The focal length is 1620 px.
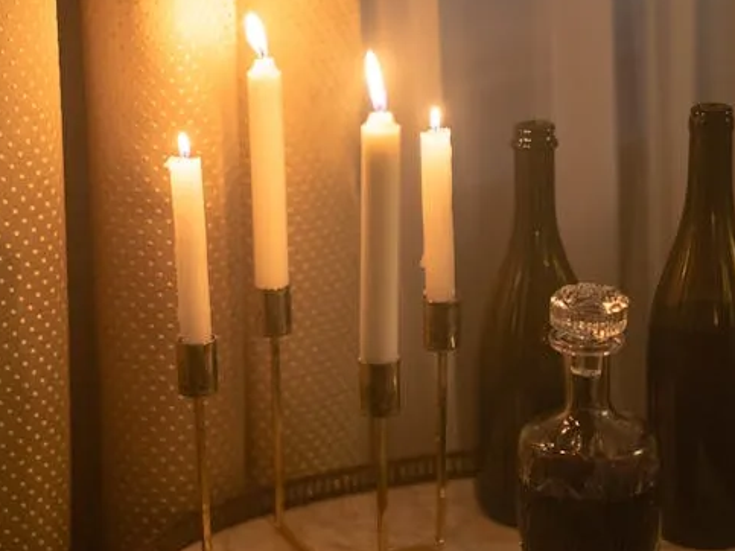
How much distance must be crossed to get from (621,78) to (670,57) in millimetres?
52

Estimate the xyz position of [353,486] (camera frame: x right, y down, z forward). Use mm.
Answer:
(-10, 159, 1224)

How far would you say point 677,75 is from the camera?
1.37 meters

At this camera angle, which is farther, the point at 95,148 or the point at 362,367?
the point at 95,148

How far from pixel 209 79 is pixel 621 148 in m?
0.43

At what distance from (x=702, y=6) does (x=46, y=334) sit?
64 centimetres

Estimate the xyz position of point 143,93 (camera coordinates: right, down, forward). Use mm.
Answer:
(-154, -125, 1119)

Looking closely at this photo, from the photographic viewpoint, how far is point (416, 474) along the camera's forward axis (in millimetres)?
1238

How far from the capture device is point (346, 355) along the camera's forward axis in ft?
4.12

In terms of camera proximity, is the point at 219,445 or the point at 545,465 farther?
the point at 219,445

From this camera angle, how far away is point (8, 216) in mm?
1103

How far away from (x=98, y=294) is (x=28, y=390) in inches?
4.0

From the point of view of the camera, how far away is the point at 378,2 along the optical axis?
1.28 metres

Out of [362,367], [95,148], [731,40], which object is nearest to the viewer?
[362,367]

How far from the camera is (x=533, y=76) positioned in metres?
1.36

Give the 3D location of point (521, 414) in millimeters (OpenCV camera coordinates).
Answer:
(107, 97, 1130)

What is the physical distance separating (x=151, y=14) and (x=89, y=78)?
0.09 m

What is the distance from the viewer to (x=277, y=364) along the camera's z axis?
1.11 meters

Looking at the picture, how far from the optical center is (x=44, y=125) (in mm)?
1101

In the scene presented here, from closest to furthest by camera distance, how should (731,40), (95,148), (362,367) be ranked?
(362,367) < (95,148) < (731,40)

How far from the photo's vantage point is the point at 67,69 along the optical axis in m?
1.22

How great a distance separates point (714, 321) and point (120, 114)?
0.43 metres

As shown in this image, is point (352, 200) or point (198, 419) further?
point (352, 200)
